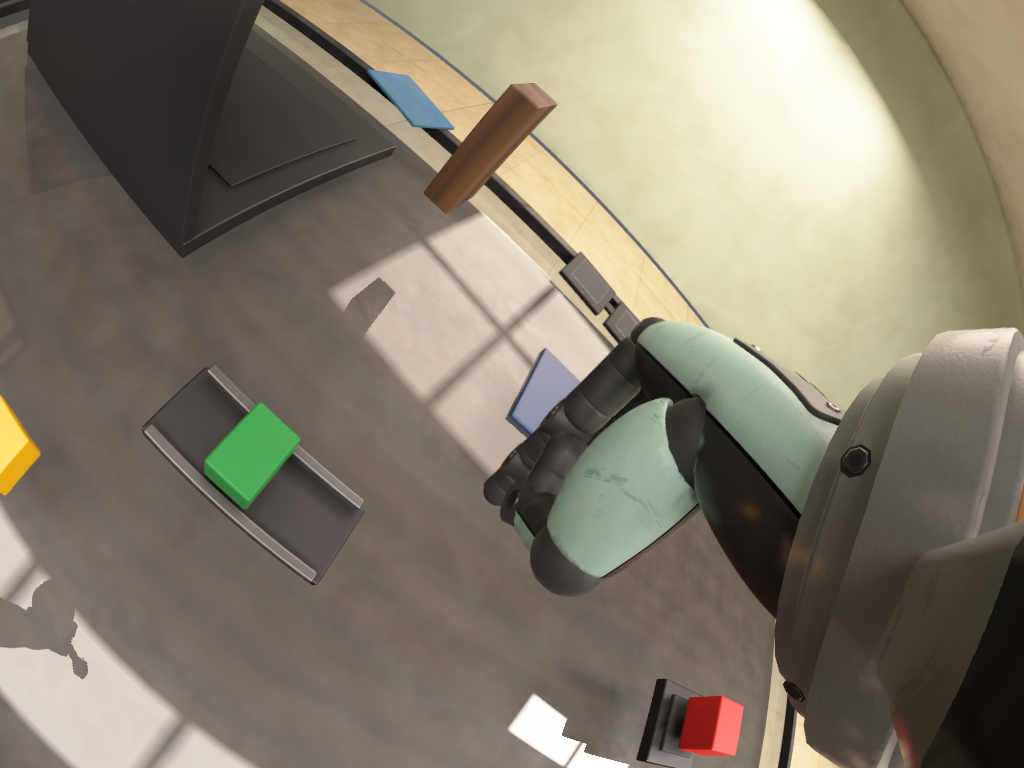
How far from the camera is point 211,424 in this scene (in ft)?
0.712

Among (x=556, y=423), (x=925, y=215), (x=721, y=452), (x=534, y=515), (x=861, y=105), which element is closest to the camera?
(x=721, y=452)

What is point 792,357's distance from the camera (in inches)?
141.13

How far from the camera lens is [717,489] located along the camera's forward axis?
0.062 metres

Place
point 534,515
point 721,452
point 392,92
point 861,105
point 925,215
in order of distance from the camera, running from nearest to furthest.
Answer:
point 721,452
point 534,515
point 392,92
point 861,105
point 925,215

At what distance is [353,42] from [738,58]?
2737mm

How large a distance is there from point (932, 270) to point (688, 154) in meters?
2.490

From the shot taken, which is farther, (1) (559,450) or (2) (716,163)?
(2) (716,163)

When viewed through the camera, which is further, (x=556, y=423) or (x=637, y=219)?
(x=637, y=219)

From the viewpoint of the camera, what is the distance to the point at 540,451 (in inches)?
5.28

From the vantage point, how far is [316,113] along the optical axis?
413 mm

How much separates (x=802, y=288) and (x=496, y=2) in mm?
3505

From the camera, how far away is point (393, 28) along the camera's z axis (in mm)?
2705

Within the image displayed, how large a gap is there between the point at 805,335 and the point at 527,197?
2.855 meters

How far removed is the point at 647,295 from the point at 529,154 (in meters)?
1.362

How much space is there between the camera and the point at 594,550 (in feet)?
0.264

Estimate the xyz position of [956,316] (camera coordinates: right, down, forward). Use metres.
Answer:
(4.197, -0.637, 2.546)

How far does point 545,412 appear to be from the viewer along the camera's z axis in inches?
18.02

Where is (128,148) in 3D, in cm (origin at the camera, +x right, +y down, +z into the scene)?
(-30.1, -18.5, 21.1)

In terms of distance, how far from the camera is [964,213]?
203.6 cm

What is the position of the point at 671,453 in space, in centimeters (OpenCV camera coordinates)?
(2.8, 1.2, 7.3)

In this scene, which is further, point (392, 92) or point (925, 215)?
point (925, 215)

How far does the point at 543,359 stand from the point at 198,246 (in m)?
0.373
